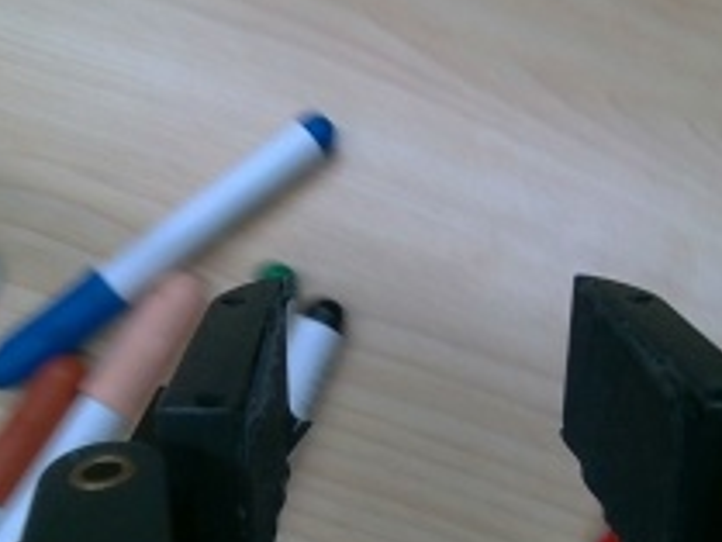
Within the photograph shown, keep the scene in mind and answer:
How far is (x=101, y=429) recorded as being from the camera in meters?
0.222

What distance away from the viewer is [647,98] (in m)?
0.266

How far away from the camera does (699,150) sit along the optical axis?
0.259 metres

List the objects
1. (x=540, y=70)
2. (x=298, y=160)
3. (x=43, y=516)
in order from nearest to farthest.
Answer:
(x=43, y=516)
(x=298, y=160)
(x=540, y=70)

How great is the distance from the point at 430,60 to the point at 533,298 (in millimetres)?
95

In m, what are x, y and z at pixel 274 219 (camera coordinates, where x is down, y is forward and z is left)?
(-0.017, 0.255, 0.029)

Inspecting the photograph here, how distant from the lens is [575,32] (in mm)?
275

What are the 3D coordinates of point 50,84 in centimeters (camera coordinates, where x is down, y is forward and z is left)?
(-6.8, 27.3, 11.3)

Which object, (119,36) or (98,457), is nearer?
(98,457)

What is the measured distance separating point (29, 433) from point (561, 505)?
0.524 ft

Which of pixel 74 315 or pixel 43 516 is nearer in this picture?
pixel 43 516

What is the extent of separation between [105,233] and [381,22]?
0.411ft

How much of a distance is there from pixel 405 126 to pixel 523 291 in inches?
2.81

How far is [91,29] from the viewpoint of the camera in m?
0.280

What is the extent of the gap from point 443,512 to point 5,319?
6.07 inches

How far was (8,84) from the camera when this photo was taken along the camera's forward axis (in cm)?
27.4

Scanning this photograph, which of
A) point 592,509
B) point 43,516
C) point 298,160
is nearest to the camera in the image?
point 43,516

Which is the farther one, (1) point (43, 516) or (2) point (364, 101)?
(2) point (364, 101)

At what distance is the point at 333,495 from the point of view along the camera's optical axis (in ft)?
0.745

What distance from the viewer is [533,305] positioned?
0.244 m

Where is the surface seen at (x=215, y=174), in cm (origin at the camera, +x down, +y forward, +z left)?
(-3.3, 26.1, 5.0)

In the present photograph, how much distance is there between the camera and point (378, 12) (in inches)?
11.02

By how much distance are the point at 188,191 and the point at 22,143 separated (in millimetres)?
63
